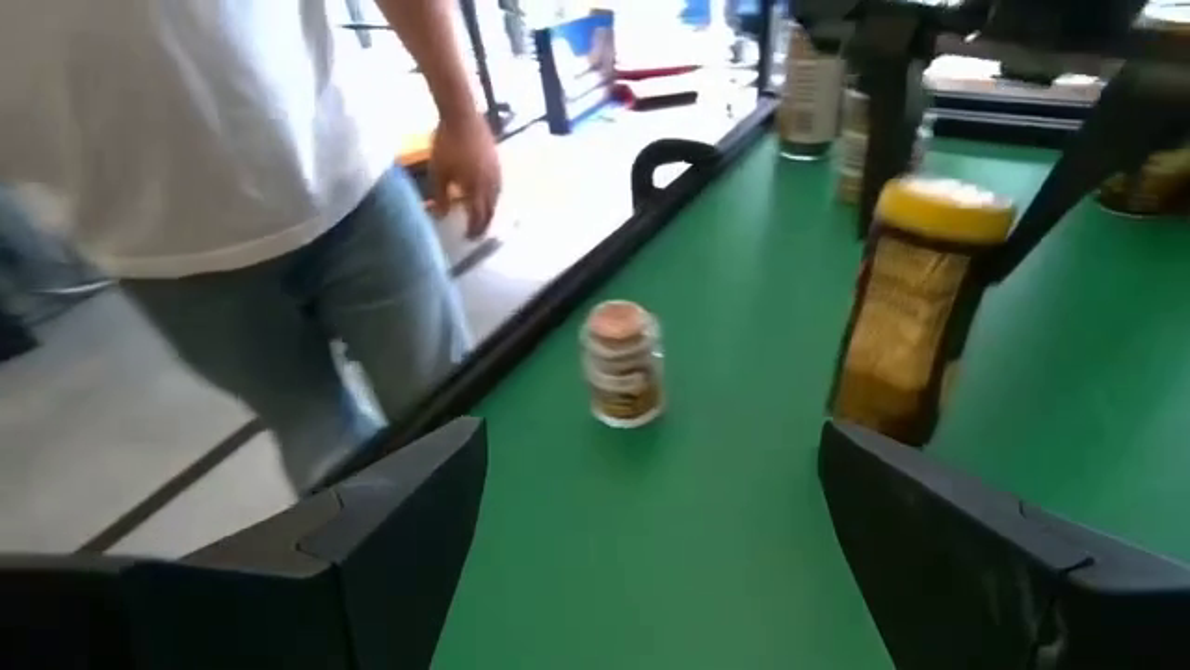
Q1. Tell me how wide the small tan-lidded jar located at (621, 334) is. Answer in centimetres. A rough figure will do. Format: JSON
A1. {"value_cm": 4}

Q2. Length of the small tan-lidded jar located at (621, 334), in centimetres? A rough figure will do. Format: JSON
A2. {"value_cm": 7}

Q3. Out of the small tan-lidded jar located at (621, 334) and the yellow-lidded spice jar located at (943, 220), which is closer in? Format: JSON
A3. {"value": "yellow-lidded spice jar"}

